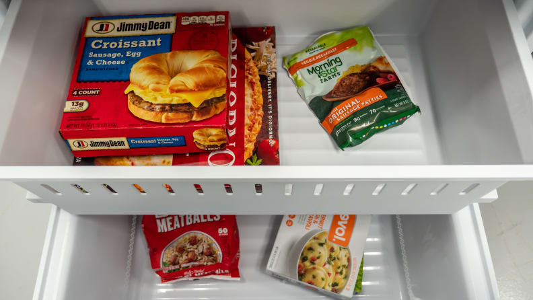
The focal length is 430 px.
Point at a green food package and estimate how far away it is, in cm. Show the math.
Pixel: (350, 85)
Opposite edges: (306, 48), (395, 126)
Apparent size = √((395 − 306)² + (126 − 48)²) = 118 px
Real size ≈ 17.0 cm
Distance = focal length × real size ÷ apparent size = 430 × 17.0 ÷ 118 = 61.9 cm
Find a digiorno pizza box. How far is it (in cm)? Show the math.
Pixel: (239, 111)
Opposite edges: (74, 164), (276, 63)
Apparent size = √((276 − 74)² + (164 − 63)²) = 226 px
Real size ≈ 31.8 cm
Distance = focal length × real size ÷ apparent size = 430 × 31.8 ÷ 226 = 60.5 cm
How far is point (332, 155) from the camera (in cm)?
59.8
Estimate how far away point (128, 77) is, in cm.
54.0
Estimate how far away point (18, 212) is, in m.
0.741
